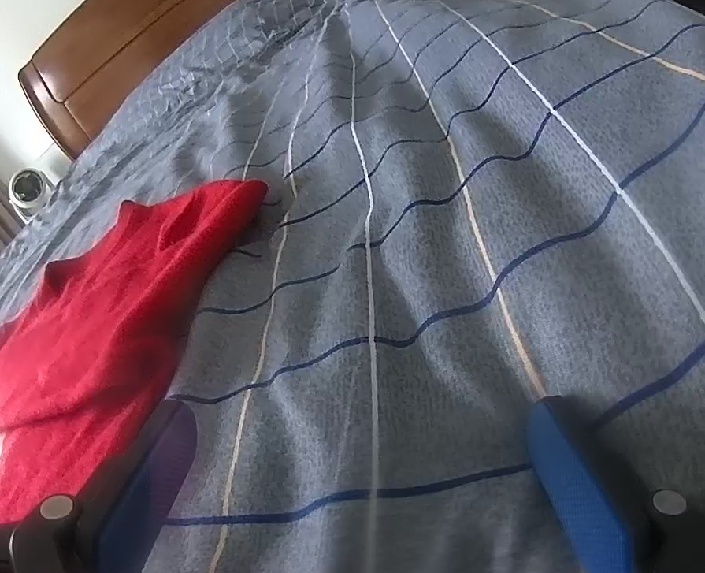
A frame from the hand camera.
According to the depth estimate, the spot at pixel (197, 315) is two hundred twenty-three millimetres from the camera.
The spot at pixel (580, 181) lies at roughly one hundred thirty-nine millimetres from the camera.
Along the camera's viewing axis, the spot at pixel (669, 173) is one hundred fifteen millimetres out.
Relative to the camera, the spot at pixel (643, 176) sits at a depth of one hundred twenty-one millimetres.
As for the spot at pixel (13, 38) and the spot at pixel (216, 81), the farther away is the spot at pixel (13, 38).
